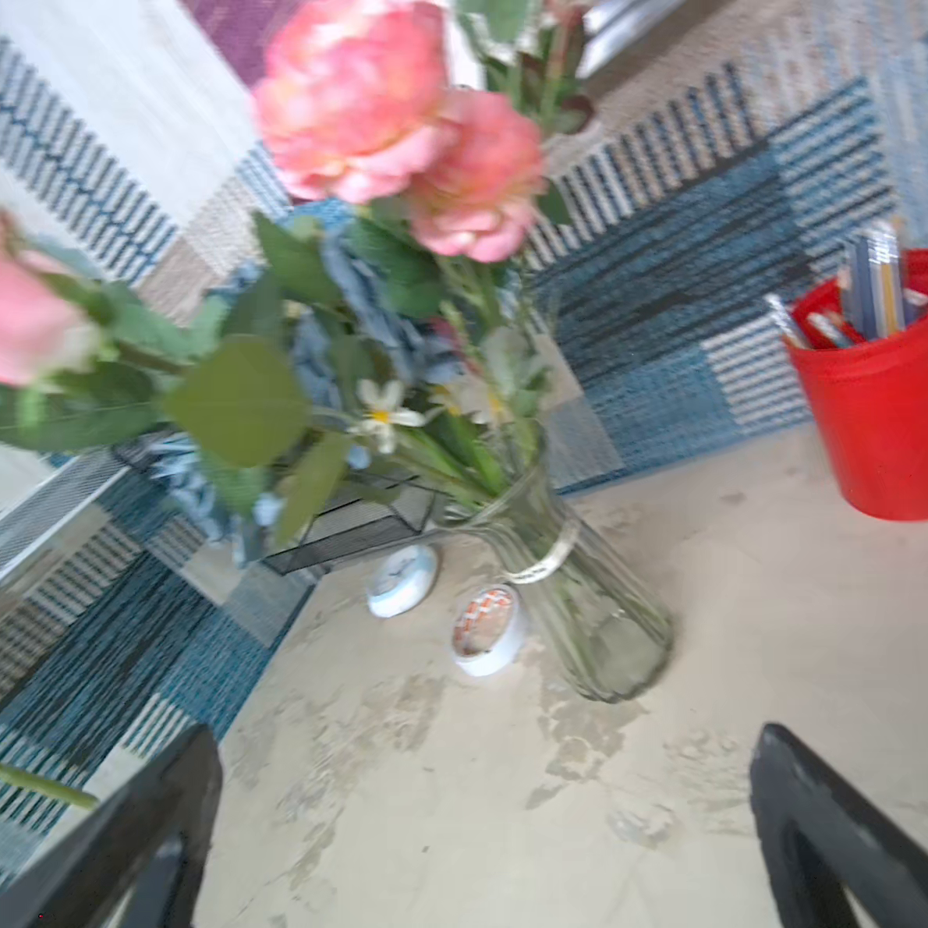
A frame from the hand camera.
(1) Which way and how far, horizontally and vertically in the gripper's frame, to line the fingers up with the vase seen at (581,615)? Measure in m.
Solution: right by 0.055; down by 0.180
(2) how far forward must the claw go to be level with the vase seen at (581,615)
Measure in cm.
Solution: 24.0
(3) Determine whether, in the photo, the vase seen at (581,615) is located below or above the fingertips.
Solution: above
